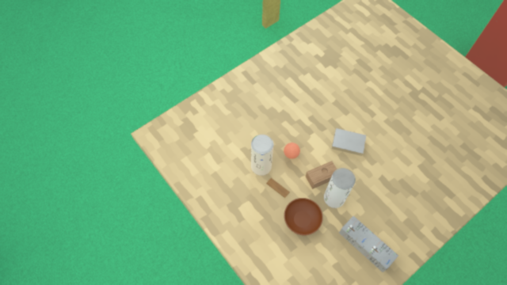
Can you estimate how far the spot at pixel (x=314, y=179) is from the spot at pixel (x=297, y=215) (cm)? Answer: 10.1 cm
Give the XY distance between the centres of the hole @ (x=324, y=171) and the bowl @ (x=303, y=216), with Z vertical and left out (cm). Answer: 13.2 cm
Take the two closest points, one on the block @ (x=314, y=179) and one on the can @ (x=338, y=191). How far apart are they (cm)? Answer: 1.9 cm
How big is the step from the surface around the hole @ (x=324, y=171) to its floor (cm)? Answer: 0.6 cm
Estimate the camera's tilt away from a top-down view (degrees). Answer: 28 deg
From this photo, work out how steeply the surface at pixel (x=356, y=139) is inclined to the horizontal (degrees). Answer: 0 deg
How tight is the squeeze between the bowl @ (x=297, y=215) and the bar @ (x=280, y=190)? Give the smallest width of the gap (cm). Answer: 3.0 cm
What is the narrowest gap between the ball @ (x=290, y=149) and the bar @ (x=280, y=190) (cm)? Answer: 6.9 cm
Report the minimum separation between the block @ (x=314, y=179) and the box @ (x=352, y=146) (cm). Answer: 5.0 cm
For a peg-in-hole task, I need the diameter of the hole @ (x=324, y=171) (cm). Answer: 1.6 cm
